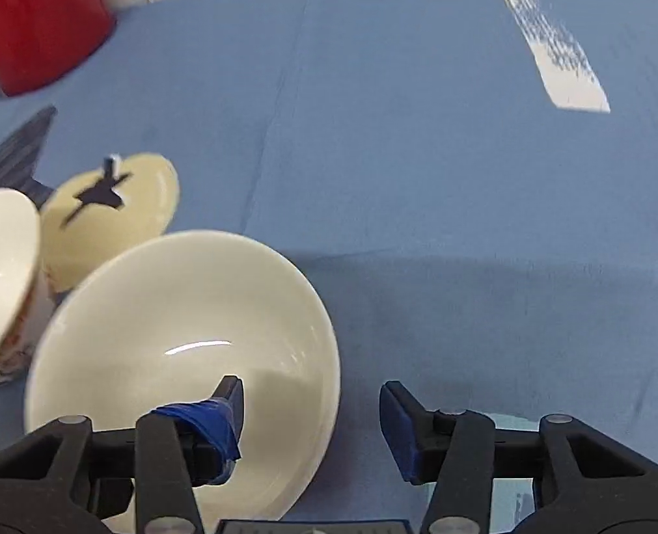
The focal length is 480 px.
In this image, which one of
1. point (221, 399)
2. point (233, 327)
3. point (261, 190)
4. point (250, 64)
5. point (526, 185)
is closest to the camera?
point (221, 399)

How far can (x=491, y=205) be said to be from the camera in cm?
22.1

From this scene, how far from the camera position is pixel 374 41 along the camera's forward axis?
12.14 inches

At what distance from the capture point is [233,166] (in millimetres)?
261

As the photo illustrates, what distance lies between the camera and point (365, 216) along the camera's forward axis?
0.23m

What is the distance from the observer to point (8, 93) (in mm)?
376

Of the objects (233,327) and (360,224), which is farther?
(360,224)

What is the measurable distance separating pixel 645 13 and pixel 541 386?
34.3 centimetres

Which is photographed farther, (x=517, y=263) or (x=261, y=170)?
(x=261, y=170)

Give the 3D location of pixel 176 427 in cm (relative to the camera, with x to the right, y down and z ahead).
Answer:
(-3.1, 3.3, 9.2)

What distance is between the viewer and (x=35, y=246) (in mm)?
183

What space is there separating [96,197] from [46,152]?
90 mm

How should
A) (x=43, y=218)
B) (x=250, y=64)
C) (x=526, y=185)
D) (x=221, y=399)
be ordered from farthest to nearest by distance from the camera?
(x=250, y=64) → (x=43, y=218) → (x=526, y=185) → (x=221, y=399)

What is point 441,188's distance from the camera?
0.757 feet

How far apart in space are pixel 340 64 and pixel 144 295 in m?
0.21

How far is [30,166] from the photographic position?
30.3 cm

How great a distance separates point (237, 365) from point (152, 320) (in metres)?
0.03

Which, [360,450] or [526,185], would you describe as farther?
[526,185]

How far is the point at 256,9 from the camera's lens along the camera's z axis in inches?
14.31

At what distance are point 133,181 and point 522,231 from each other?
216mm

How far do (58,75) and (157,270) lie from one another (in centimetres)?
33.2

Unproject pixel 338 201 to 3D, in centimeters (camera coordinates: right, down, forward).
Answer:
(0.5, -3.2, 23.6)

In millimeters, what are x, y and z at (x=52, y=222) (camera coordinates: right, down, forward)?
(-170, -28, 265)
